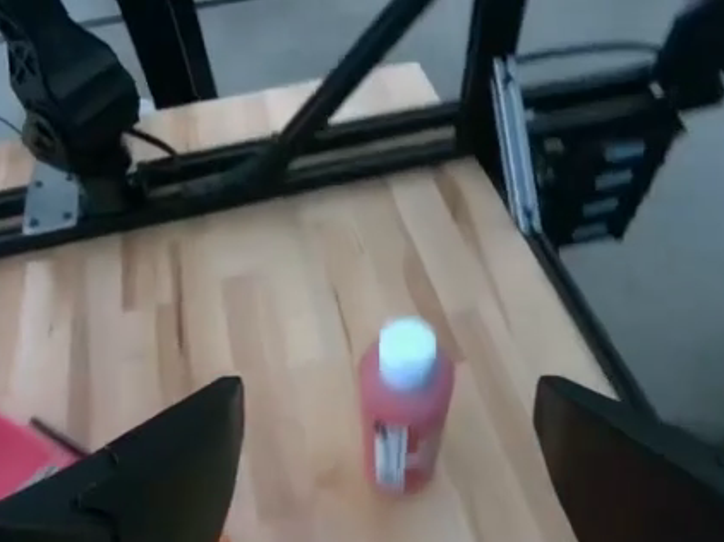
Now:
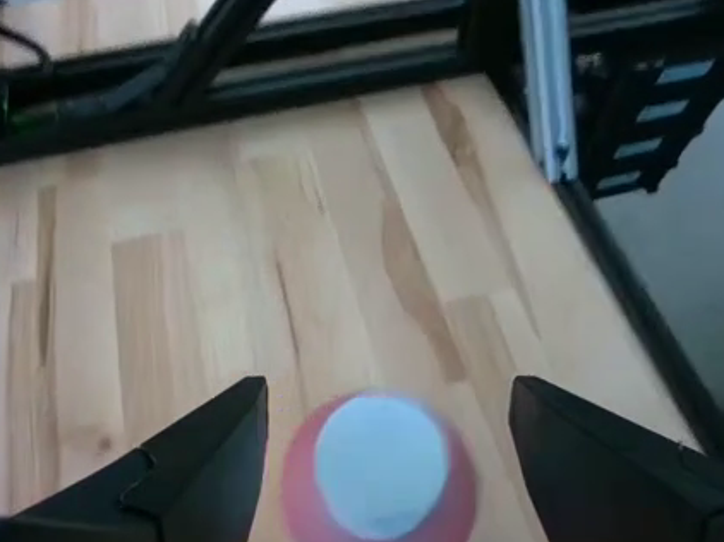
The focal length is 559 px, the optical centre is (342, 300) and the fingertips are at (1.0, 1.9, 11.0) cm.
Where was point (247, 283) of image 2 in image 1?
[314, 303]
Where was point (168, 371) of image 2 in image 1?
[264, 361]
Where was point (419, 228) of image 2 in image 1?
[430, 265]
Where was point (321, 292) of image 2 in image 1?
[365, 308]
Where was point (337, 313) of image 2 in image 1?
[375, 322]
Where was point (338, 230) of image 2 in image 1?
[375, 267]
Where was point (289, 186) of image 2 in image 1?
[339, 237]
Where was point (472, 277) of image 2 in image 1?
[467, 296]
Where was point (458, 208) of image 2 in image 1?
[458, 252]
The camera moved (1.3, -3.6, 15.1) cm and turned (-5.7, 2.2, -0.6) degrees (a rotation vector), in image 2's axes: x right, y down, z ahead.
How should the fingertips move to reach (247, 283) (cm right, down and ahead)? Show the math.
Match in image 1: (314, 303)
Lens distortion: small
With the camera's turn undone = (314, 303) rotated by (5.7, -2.2, 0.6) degrees = (293, 247)
Parallax in x = 293 - 247 = 46 px
Pixels from centre = 293 - 342 = -49 px
Depth = (focal length * move right - pixels from centre * move ahead) / parallax = (559 * 1.3 - (-49) * 15.1) / 46 = (726.7 - (-739.9)) / 46 = 1466.6 / 46 = 31.9 cm
Right of the camera = (x - centre x) * depth / focal length = (247 - 342) * 31.9 / 559 = -5.4 cm
Down from the camera = (y - centre y) * depth / focal length = (283 - 300) * 31.9 / 559 = -1.0 cm
From the fingertips = (right, down, depth) - fingertips = (-5.4, -1.0, 31.9) - (1.0, 1.9, 11.0) = (-6.4, -2.9, 20.9) cm
Would closing now pinch that exact spot? no
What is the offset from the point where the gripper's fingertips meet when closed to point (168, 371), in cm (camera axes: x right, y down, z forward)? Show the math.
Match in image 1: (264, 361)
Lens distortion: small
With the camera's turn undone = (264, 361) rotated by (5.7, -2.2, 0.6) degrees = (242, 304)
Parallax in x = 242 - 168 = 74 px
Pixels from centre = 242 - 342 = -100 px
Depth = (focal length * move right - pixels from centre * move ahead) / parallax = (559 * 1.3 - (-100) * 15.1) / 74 = (726.7 - (-1510)) / 74 = 2236.7 / 74 = 30.2 cm
Right of the camera = (x - centre x) * depth / focal length = (168 - 342) * 30.2 / 559 = -9.4 cm
Down from the camera = (y - centre y) * depth / focal length = (371 - 300) * 30.2 / 559 = 3.8 cm
From the fingertips = (right, down, depth) - fingertips = (-9.4, 3.8, 30.2) - (1.0, 1.9, 11.0) = (-10.4, 1.9, 19.2) cm
Would closing now pinch that exact spot? no
